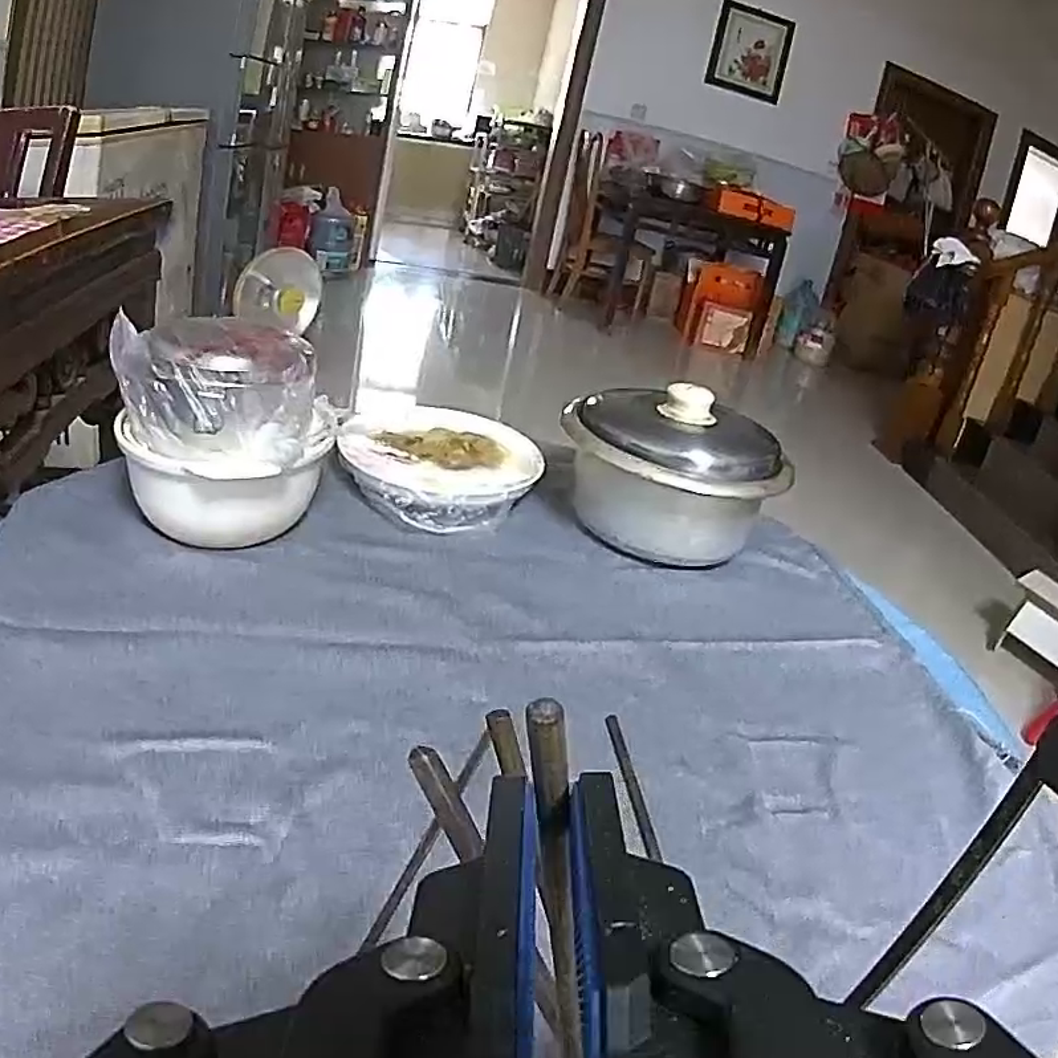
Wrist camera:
Quick check: width of the pot at x=676, y=472? Tell me briefly.
The estimated width of the pot at x=676, y=472 is 201 millimeters.
Which is closer: the white bowl at x=198, y=508, the grey cloth at x=139, y=777? Answer in a sentence.
Of the white bowl at x=198, y=508 and the grey cloth at x=139, y=777, the lower depth value goes to the grey cloth.
Please compute the straight-line distance between the grey cloth at x=139, y=777 and the pot at x=676, y=472. Answer in a sentence.
The pot at x=676, y=472 lies at a distance from the grey cloth at x=139, y=777 of about 474 millimeters.
From the camera, how far is the pot at x=676, y=472? Answer in a sentence.
Seen from the camera, the pot at x=676, y=472 lies at a depth of 671 millimeters.
